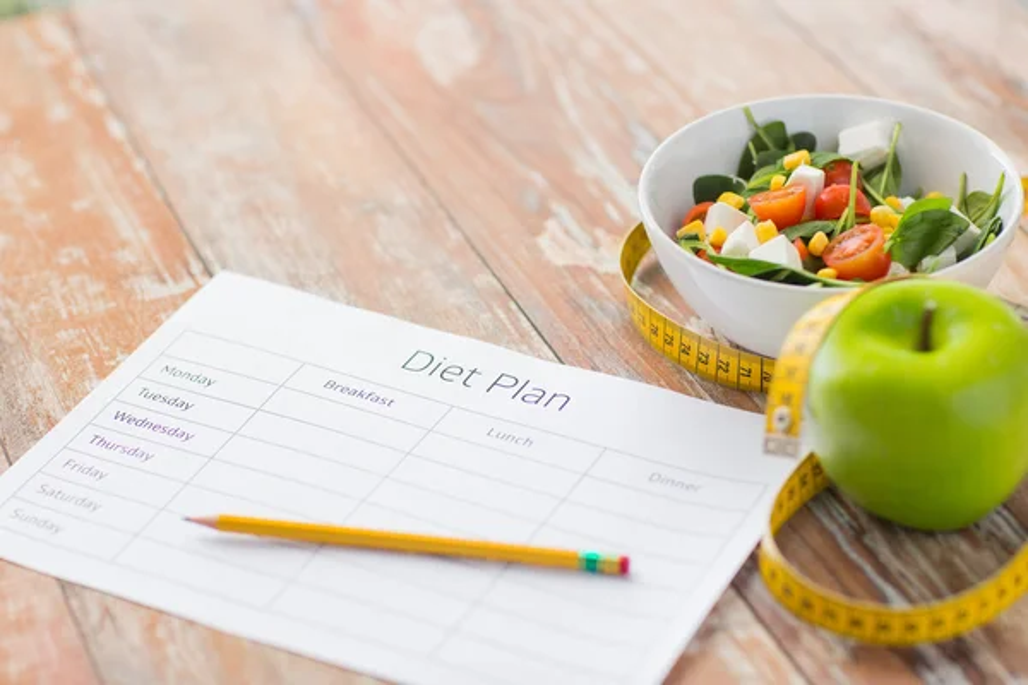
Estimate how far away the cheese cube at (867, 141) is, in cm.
114.6
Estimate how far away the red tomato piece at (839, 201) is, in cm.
111.6
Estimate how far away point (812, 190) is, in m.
1.121
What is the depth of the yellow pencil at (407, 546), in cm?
101.3
